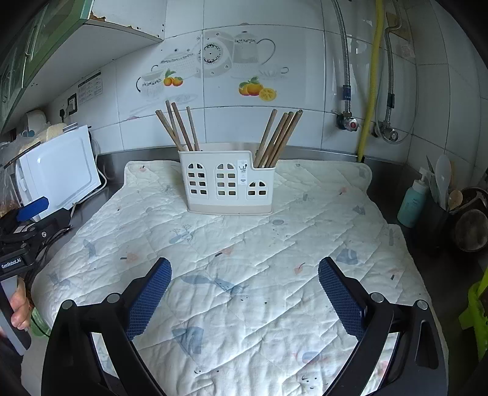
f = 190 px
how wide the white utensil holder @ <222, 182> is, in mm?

Best guess: 188 millimeters.

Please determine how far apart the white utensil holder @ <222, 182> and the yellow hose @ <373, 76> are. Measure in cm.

approx 47.0 centimeters

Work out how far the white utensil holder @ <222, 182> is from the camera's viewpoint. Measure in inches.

Roughly 14.7 inches from the viewpoint.

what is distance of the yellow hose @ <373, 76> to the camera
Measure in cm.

Depth: 29.8 centimeters.

